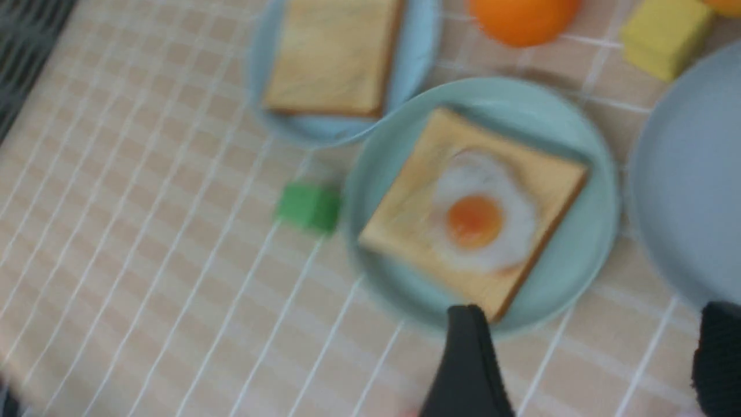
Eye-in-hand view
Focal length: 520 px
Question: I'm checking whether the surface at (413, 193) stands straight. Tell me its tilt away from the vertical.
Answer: Approximately 89°.

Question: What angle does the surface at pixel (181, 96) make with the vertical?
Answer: Approximately 90°.

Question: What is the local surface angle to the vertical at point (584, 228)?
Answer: Approximately 81°.

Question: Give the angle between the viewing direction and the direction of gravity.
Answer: Approximately 31°.

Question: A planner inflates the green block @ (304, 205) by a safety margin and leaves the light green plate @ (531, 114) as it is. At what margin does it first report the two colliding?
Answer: Approximately 10 millimeters.

